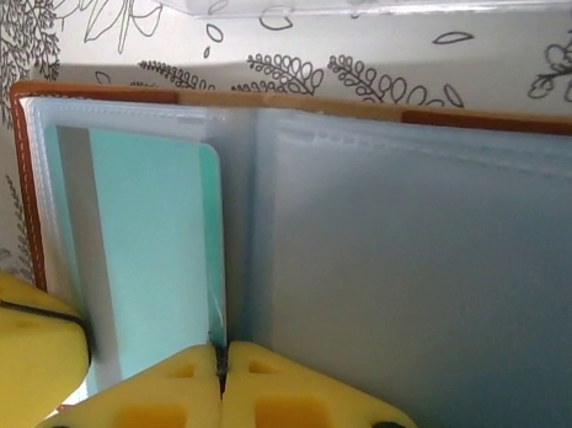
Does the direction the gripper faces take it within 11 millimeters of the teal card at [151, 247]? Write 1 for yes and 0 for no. 0
